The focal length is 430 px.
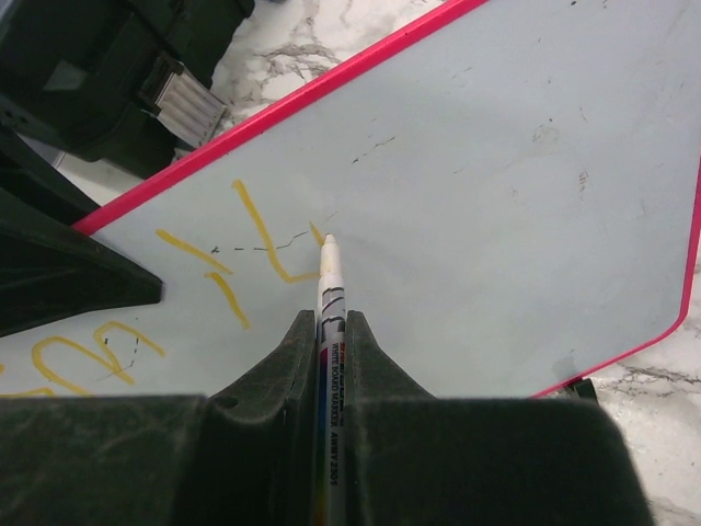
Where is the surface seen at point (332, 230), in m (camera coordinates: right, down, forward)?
(-0.009, -0.016, 0.194)

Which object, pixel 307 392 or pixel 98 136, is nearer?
pixel 307 392

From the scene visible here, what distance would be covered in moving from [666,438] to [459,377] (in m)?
0.185

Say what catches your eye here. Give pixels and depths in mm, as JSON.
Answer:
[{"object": "marker", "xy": [330, 275], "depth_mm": 161}]

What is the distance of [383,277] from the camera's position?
220 mm

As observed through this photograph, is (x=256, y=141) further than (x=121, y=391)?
No

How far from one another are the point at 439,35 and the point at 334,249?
0.291 feet

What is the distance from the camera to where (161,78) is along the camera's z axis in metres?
0.438

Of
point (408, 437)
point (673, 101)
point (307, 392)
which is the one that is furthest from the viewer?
point (673, 101)

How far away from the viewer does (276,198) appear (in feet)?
0.585

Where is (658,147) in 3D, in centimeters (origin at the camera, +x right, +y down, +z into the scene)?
(14.7, -5.7, 20.4)

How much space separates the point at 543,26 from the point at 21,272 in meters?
0.211

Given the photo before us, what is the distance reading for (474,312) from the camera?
0.256 metres

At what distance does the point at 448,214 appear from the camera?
7.99 inches

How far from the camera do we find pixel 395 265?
21.7cm

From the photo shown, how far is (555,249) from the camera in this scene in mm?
234

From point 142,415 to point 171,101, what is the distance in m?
0.495

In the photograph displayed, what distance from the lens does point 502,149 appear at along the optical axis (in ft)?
0.613
